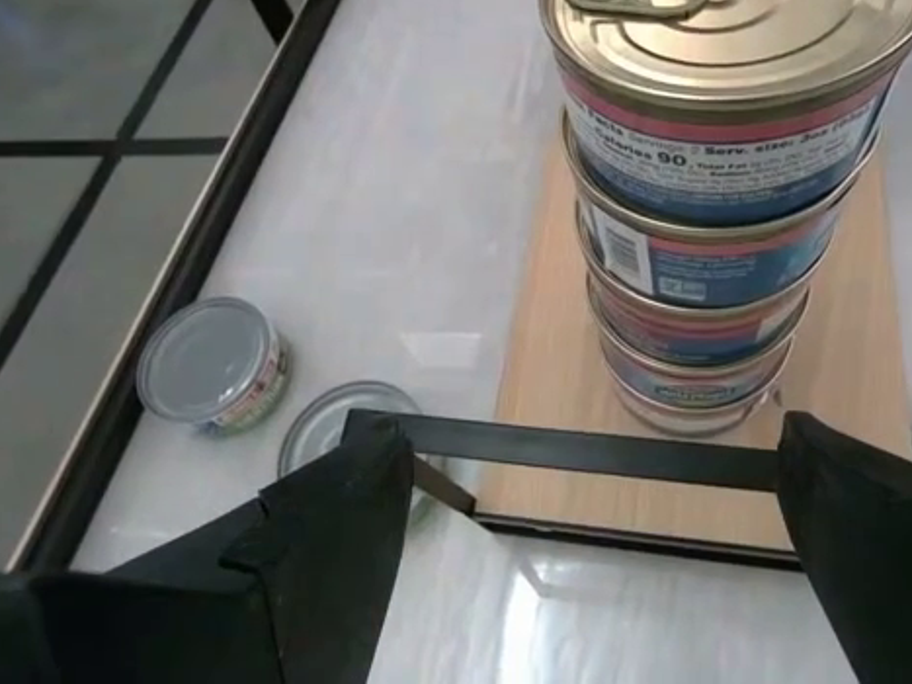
I'd like to know the width of the silver lid seen at (207, 350). Answer in centimeters. Just the number.
8.8
Okay, the silver lid seen at (207, 350) versus the top tin seen at (719, 45): which one's closer to the camera?
top tin
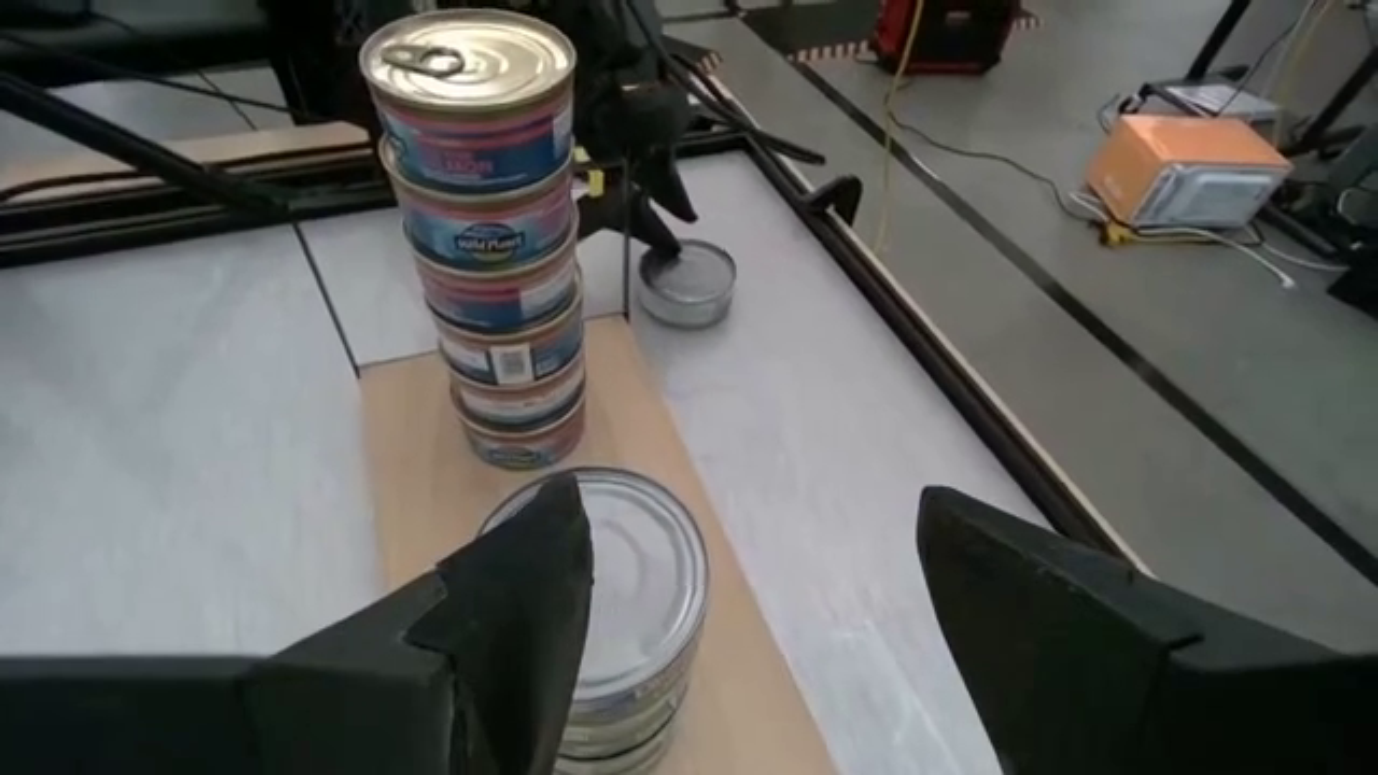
I'd like to know the width of the orange box seen at (1185, 171). Answer in centimeters. Just the number.
36.4
Okay, the orange box seen at (1185, 171) versus the silver lid seen at (457, 61): which one's closer to the camera?
silver lid
